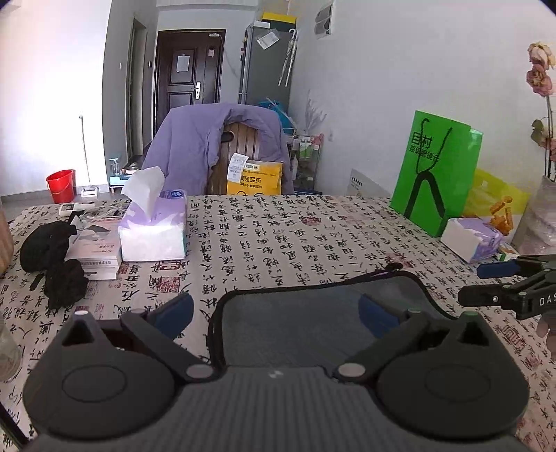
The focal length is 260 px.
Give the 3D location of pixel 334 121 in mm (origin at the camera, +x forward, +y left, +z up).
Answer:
(1813, -435, 835)

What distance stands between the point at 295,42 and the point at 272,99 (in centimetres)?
76.8

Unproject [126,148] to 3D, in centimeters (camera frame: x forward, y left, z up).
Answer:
(285.3, 195.6, 107.3)

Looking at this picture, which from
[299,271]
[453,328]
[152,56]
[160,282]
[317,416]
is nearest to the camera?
[317,416]

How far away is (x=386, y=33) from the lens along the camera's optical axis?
104.6 centimetres

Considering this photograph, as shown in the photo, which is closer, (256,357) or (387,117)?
(256,357)

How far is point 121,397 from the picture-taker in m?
0.042

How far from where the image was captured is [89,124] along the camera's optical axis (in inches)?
76.42

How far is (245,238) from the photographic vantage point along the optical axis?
17.83 inches

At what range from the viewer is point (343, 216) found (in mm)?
579

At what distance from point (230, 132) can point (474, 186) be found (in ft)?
2.909

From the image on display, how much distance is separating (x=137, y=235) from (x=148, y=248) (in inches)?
1.07

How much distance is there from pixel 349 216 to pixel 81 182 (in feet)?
9.378

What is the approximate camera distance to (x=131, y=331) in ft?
0.236

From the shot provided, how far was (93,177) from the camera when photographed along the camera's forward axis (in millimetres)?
2231

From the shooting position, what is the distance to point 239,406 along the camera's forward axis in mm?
46

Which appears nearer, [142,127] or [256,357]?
[256,357]

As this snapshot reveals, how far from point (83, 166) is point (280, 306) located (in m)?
2.853

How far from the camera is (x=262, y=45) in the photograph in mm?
2387

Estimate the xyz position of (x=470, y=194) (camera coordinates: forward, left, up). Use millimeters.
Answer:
(630, -594, 115)

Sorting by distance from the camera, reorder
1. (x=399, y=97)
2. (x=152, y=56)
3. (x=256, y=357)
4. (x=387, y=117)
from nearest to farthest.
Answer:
(x=256, y=357) < (x=399, y=97) < (x=387, y=117) < (x=152, y=56)

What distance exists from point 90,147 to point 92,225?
2.450m

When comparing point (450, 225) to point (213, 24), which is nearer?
point (450, 225)
